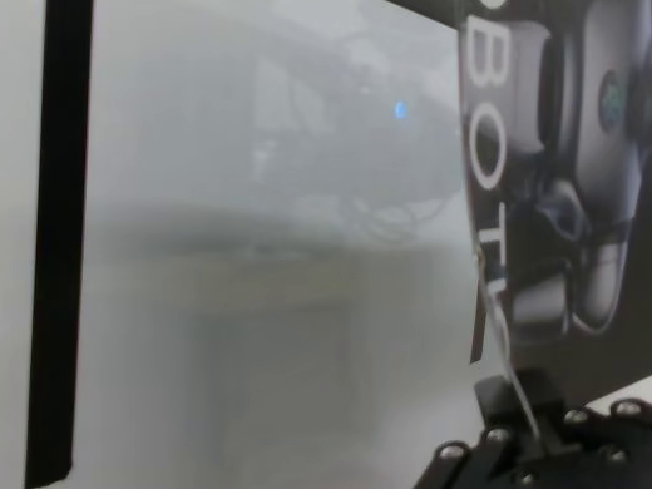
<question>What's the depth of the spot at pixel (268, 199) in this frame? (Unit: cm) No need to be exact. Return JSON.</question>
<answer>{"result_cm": 29}</answer>
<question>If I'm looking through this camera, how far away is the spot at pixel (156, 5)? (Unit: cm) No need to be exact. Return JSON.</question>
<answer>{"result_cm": 25}</answer>
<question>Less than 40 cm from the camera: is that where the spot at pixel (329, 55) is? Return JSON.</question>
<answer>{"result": true}</answer>
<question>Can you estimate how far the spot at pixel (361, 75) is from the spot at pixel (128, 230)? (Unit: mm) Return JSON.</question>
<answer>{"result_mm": 129}</answer>
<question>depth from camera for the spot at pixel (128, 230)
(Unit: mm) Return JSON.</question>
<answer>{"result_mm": 250}</answer>
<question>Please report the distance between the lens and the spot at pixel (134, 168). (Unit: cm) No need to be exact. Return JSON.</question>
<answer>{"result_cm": 25}</answer>
